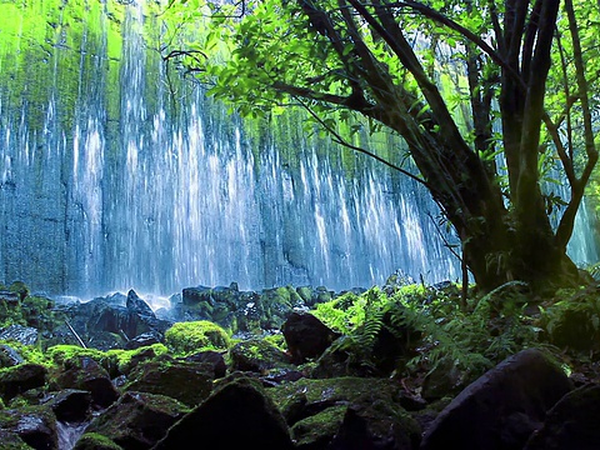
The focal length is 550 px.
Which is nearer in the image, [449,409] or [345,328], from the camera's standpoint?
[449,409]

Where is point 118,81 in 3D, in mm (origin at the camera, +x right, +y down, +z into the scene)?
(-7397, -5842, 23011)

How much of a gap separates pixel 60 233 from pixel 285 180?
954 centimetres

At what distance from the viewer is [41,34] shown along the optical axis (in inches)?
901

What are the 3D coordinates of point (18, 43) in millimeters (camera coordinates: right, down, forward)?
(-11121, -7197, 22543)

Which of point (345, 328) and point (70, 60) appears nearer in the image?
point (345, 328)

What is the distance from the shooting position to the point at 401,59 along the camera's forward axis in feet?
14.5

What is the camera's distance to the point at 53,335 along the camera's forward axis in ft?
45.0

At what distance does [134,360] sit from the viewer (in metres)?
6.96

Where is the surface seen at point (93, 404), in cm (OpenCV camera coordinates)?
(-173, 151, 474)

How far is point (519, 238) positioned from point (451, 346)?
177 cm

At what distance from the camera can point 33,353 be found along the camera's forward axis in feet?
26.6

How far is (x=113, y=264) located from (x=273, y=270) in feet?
22.9

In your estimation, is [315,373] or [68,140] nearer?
[315,373]

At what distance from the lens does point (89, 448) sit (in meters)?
2.75

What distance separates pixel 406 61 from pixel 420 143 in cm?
68

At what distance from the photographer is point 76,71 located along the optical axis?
2276 cm

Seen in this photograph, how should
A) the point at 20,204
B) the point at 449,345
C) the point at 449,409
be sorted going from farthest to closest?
the point at 20,204 → the point at 449,345 → the point at 449,409

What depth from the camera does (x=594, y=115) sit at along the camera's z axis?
1078 centimetres

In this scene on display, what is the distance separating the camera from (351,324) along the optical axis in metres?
7.79

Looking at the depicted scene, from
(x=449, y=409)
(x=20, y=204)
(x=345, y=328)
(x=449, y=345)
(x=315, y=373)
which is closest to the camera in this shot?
(x=449, y=409)

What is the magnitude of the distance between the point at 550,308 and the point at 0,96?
23081mm

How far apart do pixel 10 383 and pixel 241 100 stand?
11.1 feet
